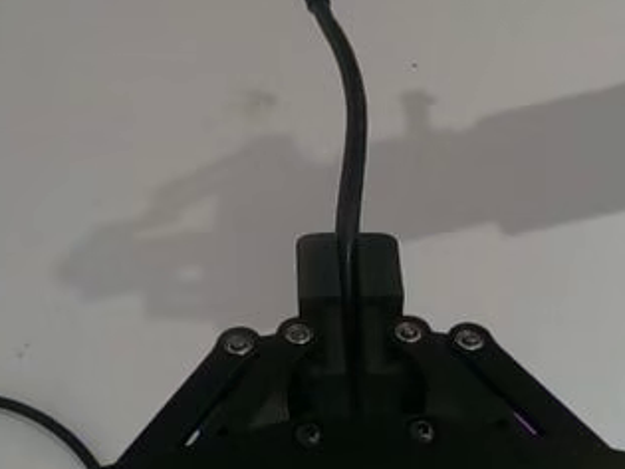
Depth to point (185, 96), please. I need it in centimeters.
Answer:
44.0 cm.
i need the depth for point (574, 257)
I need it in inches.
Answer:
13.5 in.
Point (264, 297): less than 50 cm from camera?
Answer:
Yes.
